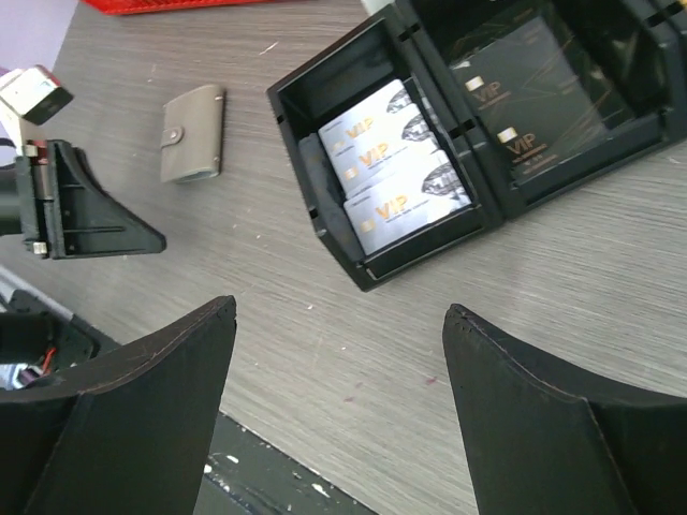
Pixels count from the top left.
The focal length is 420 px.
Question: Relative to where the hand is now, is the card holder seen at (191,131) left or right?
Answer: left

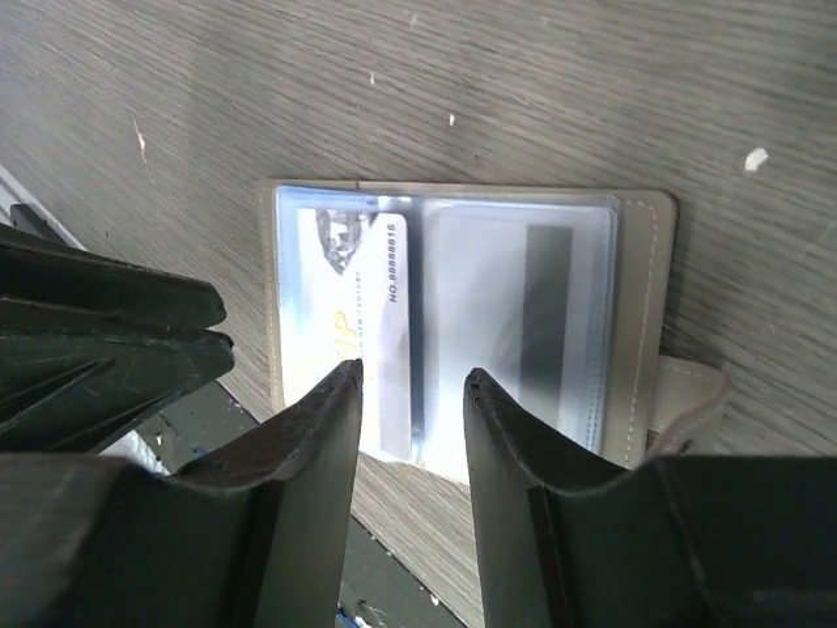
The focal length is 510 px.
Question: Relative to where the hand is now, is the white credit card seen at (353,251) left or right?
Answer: left

